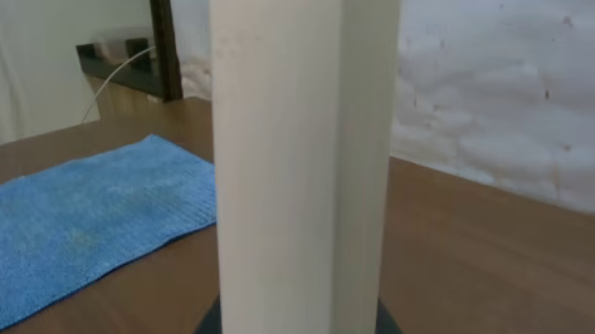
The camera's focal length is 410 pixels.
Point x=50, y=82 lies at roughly 1.460 metres from the camera.
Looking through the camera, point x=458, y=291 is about 0.324 metres away.
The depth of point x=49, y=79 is 1.455 metres.
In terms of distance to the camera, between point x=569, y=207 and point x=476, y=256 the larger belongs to point x=569, y=207.
